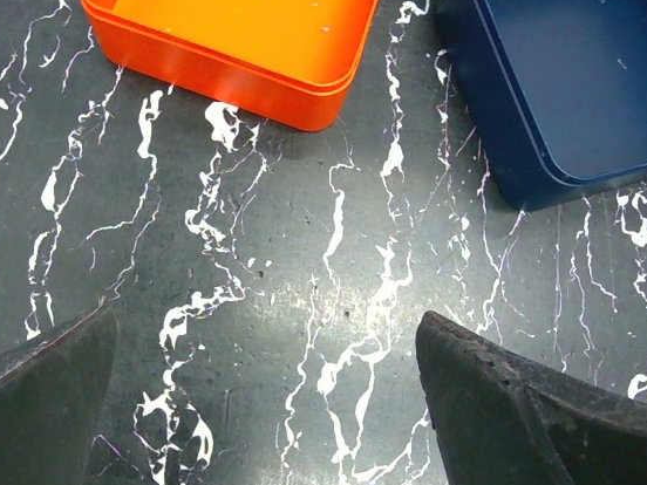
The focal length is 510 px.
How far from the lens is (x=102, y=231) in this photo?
0.329 meters

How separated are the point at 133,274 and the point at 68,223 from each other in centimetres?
5.7

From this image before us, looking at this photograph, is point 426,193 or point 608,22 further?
point 608,22

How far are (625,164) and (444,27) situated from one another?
0.555 ft

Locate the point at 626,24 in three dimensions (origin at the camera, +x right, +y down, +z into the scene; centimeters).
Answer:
(24.0, -17.4, 43.2)

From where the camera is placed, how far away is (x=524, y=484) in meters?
0.088

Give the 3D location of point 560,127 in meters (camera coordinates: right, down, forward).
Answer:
(0.176, -0.086, 0.400)

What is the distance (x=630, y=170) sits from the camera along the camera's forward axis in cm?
33.5

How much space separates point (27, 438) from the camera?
0.290ft

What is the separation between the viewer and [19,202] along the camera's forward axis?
1.061ft

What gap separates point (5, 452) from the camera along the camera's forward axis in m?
0.081

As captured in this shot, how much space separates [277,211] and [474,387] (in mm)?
257

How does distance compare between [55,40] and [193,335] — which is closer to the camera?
[193,335]

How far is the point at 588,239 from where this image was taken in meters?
0.386

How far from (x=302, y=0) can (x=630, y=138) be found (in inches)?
10.59

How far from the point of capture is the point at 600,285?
38.0 cm

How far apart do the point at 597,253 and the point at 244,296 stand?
25.6cm

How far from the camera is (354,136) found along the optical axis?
37.4cm

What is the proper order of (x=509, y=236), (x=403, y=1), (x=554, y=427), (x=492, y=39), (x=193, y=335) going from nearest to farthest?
(x=554, y=427) < (x=193, y=335) < (x=492, y=39) < (x=509, y=236) < (x=403, y=1)

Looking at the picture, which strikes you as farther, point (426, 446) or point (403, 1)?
point (403, 1)

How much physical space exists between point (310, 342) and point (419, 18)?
26.4 cm

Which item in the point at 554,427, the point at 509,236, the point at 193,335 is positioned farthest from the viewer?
the point at 509,236

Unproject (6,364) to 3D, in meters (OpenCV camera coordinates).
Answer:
(-0.061, 0.023, 0.090)
